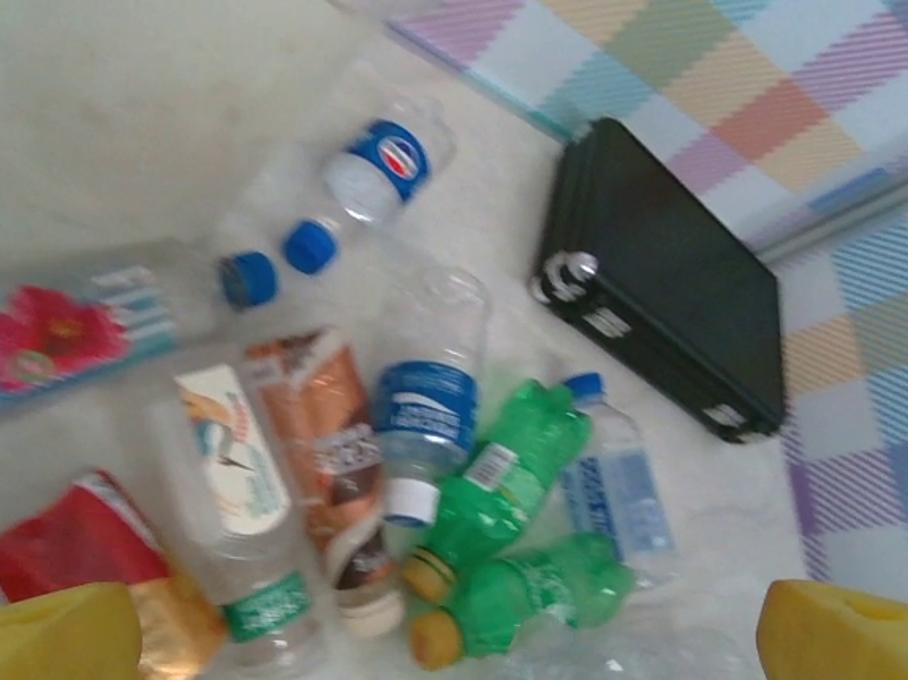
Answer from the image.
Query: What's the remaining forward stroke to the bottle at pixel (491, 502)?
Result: 22.9 cm
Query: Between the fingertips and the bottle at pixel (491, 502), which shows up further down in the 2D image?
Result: the fingertips
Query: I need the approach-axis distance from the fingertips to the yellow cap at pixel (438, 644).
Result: 16.5 cm
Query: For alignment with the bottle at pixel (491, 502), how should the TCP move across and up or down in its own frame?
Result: 2.9 cm right / 15.1 cm down
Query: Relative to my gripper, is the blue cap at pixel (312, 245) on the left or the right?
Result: left
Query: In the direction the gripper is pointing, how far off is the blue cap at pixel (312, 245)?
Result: 30.3 cm
